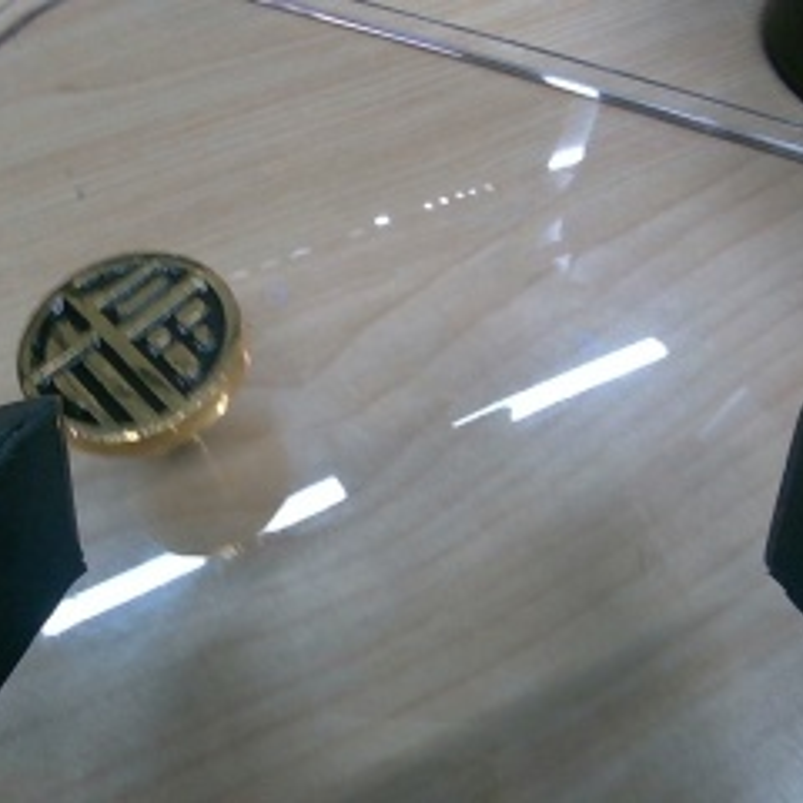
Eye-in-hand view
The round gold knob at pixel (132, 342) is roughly 3.3 centimetres across.
